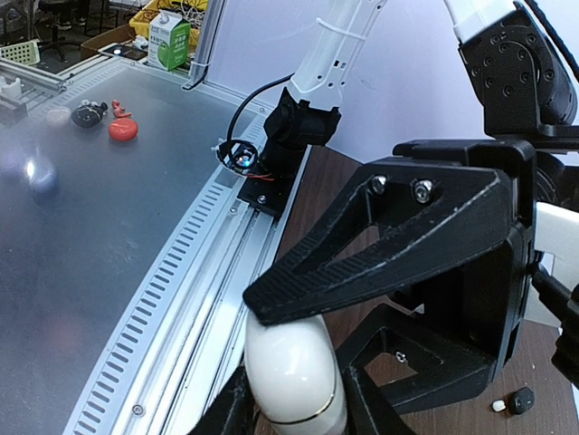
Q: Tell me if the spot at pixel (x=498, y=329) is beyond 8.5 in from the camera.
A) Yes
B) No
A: B
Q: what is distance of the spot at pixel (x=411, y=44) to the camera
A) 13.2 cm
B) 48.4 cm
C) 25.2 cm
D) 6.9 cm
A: B
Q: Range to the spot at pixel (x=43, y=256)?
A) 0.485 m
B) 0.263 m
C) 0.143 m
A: B
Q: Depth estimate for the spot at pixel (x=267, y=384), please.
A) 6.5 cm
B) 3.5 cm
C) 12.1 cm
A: A
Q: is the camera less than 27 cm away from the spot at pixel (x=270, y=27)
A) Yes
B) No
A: B
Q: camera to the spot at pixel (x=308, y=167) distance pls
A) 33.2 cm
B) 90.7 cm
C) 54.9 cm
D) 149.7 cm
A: C
